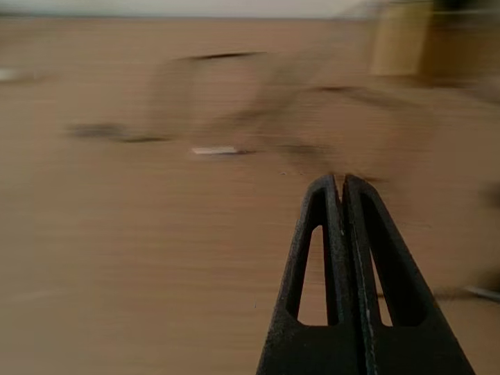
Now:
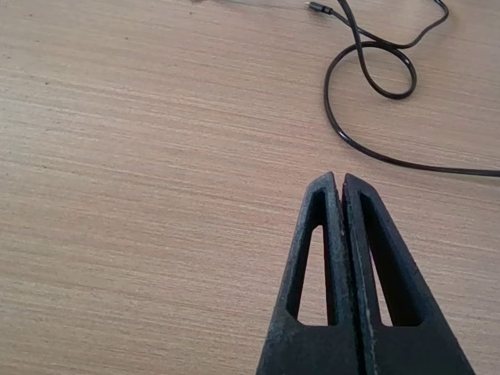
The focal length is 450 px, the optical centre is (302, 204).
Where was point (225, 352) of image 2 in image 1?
out of view
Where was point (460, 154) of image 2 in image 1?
[430, 274]
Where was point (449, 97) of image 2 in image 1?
[421, 217]
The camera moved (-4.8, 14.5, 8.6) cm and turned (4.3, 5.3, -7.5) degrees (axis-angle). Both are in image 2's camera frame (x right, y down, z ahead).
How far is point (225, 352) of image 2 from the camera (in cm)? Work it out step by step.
Same point in image 1: out of view, so can't triangulate
Estimated depth ≈ 22.6 cm
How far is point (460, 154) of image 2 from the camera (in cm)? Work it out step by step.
Same point in image 1: (430, 274)
Lens distortion: small
Corrected for the turn = (430, 274) rotated by (-4.3, -5.3, 7.5) degrees = (375, 321)
Parallax in y = 321 − 154 = 167 px
Pixels from centre = 321 − 204 = 117 px
Depth = (focal length × move down − pixels from centre × move ahead) ÷ parallax = (450 × 14.5 − 117 × 8.6) ÷ 167 = (6525 − 1006.2) ÷ 167 = 5518.8 ÷ 167 = 33.0 cm
